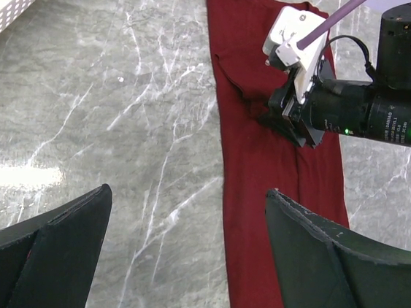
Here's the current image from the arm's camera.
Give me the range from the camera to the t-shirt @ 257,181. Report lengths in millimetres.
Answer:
around 414 mm
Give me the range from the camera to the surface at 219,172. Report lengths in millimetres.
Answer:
around 391 mm
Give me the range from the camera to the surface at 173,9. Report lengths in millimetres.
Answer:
around 403 mm
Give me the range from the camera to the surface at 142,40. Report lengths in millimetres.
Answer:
around 371 mm
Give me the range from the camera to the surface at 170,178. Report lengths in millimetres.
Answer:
around 357 mm
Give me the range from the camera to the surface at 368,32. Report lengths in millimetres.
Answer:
around 635 mm
